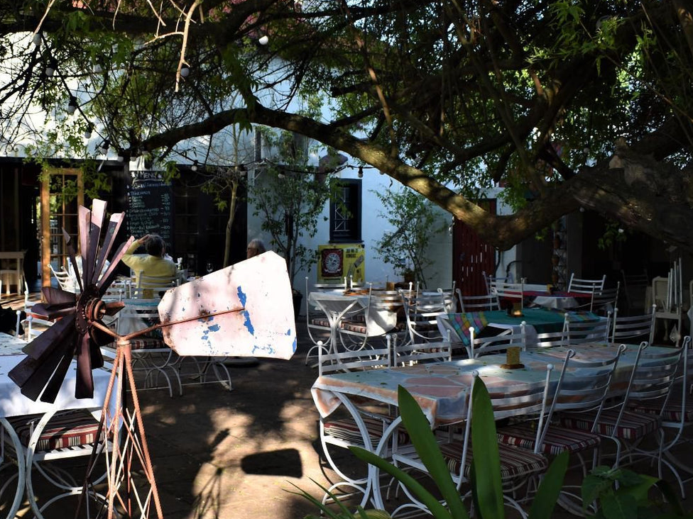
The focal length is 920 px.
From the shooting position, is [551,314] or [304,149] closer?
[551,314]

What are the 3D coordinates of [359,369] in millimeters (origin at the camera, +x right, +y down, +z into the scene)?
(77, 651, 5434)

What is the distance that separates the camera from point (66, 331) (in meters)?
2.84

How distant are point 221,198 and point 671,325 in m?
6.59

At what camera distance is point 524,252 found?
15.4 m

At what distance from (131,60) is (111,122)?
4.83ft

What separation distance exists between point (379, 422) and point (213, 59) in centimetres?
272

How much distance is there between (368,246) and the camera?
15.8m

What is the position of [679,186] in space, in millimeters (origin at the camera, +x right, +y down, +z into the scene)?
(1108, -242, 3122)

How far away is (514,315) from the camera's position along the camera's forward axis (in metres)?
7.50

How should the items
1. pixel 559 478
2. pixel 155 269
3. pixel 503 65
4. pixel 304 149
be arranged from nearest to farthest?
1. pixel 559 478
2. pixel 503 65
3. pixel 155 269
4. pixel 304 149

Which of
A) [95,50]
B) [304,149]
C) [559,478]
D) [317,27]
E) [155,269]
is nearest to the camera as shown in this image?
[559,478]

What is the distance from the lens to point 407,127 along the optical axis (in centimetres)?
690

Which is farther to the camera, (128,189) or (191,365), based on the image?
(128,189)

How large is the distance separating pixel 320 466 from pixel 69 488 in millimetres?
1478

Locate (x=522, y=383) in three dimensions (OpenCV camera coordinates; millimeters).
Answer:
(852, 605, 4497)

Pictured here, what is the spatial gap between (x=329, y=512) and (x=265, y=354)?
48 cm

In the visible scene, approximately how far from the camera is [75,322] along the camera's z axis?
2859mm

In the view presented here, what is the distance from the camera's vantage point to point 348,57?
7265mm

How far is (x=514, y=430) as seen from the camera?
4.79m

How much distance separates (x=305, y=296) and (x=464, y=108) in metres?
8.84

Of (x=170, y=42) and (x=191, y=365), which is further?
(x=191, y=365)

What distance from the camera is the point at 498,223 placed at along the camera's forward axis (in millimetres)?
4106
